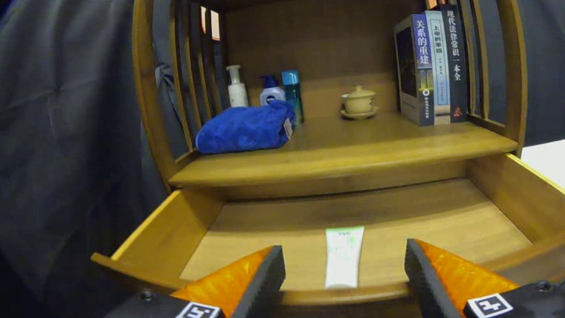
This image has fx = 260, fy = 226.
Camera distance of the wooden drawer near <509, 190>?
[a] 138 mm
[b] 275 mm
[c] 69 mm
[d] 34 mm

[b] 275 mm

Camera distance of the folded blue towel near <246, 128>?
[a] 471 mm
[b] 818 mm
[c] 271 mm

[a] 471 mm

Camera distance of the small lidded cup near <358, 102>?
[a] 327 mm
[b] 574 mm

[b] 574 mm

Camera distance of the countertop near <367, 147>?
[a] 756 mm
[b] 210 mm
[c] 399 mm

[c] 399 mm

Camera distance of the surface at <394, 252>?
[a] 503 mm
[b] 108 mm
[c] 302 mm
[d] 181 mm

[c] 302 mm

